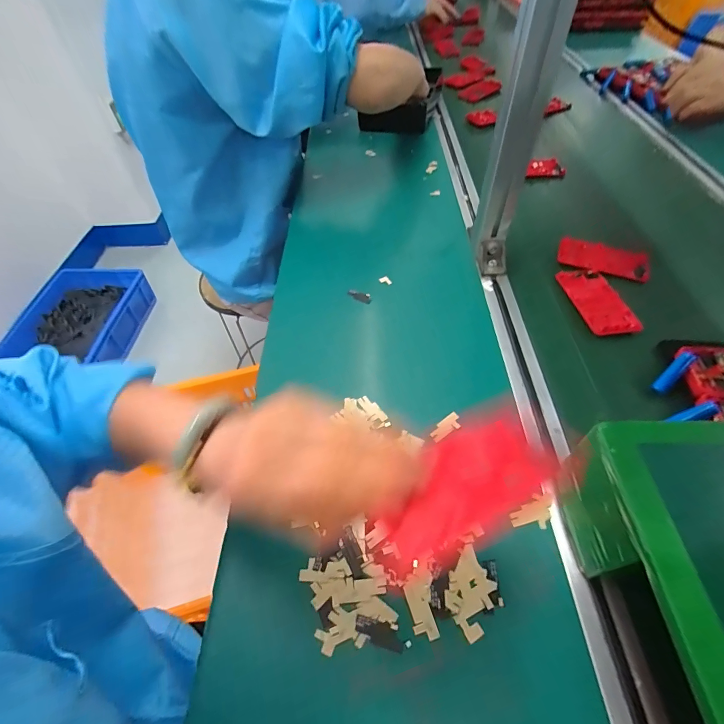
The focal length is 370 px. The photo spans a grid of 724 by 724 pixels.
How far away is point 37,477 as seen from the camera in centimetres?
21.7

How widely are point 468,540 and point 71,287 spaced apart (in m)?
1.772

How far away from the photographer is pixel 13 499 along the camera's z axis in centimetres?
20.5

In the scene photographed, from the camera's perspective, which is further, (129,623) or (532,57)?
(532,57)

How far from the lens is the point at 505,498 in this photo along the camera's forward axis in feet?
1.165

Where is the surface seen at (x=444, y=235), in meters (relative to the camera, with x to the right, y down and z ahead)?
(0.136, -0.208, 0.613)

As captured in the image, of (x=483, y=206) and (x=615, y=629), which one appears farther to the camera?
(x=483, y=206)

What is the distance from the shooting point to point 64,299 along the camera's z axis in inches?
59.31

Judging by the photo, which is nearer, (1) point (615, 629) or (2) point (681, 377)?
(1) point (615, 629)

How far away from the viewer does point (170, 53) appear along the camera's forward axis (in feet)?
1.782

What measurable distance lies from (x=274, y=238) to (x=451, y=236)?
1.109 ft

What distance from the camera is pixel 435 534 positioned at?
33.4 centimetres

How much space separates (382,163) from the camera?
0.764 metres

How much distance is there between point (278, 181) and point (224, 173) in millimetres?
91

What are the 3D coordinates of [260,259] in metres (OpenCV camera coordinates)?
(-0.205, -0.206, 0.749)

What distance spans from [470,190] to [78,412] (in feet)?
2.263

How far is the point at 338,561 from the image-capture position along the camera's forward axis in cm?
32.8

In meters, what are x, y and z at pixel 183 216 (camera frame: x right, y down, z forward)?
(-0.363, -0.296, 0.755)

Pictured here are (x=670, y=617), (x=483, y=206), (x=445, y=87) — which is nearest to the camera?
(x=670, y=617)

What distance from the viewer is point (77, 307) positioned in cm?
151.7

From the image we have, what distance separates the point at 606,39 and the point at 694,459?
1565 millimetres

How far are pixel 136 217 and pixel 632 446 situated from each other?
2.006 meters

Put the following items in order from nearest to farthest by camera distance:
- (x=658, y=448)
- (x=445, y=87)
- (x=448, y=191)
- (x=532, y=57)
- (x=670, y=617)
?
(x=670, y=617), (x=658, y=448), (x=532, y=57), (x=448, y=191), (x=445, y=87)
